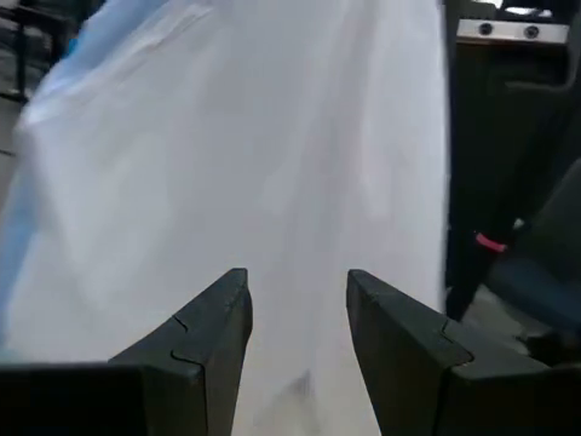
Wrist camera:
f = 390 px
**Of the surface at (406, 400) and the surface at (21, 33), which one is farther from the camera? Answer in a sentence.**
The surface at (21, 33) is farther.

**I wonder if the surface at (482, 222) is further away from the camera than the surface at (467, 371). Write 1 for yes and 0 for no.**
1

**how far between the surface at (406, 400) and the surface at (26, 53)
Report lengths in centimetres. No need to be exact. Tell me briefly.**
Close to 398 cm.

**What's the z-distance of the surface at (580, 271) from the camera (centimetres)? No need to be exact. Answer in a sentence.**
It's about 176 cm away.

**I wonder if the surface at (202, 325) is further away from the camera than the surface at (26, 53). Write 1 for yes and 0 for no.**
0

